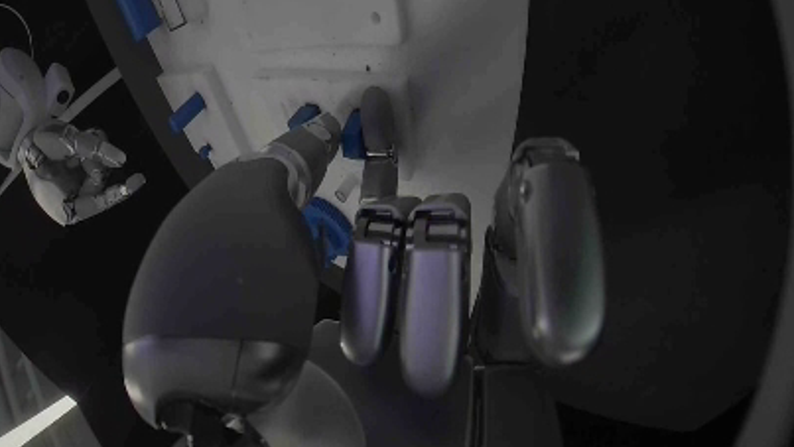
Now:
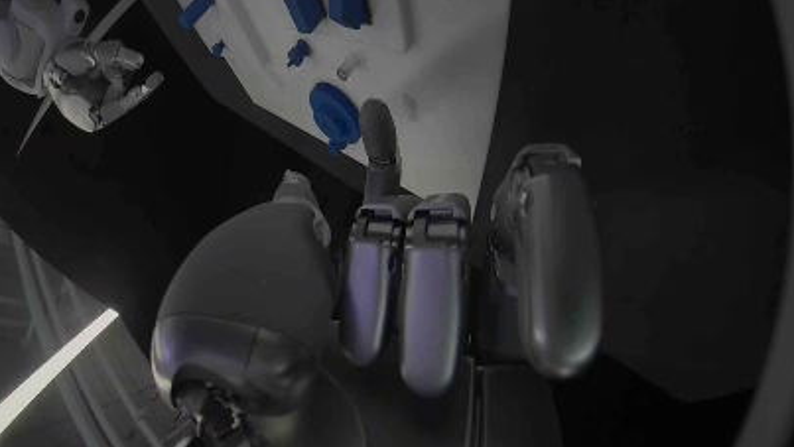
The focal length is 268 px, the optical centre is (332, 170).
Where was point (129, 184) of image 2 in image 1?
[97, 269]
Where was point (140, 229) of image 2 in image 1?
[107, 319]
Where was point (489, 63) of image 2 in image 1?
[489, 188]
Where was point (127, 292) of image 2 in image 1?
[87, 382]
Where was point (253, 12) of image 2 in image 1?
[245, 123]
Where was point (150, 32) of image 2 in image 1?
[129, 116]
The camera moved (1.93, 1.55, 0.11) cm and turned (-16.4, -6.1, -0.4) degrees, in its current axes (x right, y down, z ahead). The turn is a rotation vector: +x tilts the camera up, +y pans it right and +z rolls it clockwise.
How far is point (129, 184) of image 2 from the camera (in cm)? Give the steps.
Match in image 1: (97, 269)
Lens distortion: too large to triangulate
Estimated depth ≈ 108.8 cm
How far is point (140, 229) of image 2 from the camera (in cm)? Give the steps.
Match in image 1: (107, 319)
Lens distortion: too large to triangulate
Estimated depth ≈ 112.9 cm
